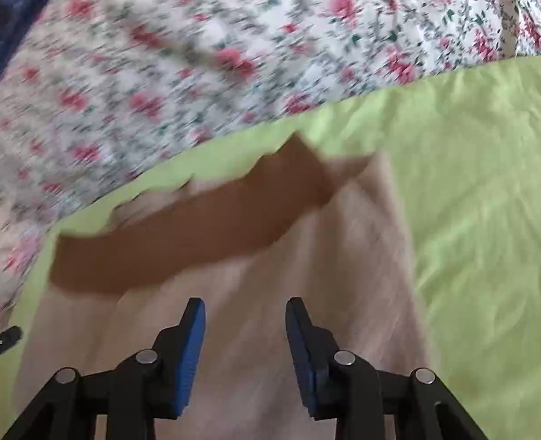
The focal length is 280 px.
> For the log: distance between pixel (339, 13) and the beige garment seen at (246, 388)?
37.6 cm
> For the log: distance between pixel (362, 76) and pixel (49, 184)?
56.8 cm
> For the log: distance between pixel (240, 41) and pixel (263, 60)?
3.5 cm
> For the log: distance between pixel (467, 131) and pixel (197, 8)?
30.8 cm
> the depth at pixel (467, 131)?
19.7 cm
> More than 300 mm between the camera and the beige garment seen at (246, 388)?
No
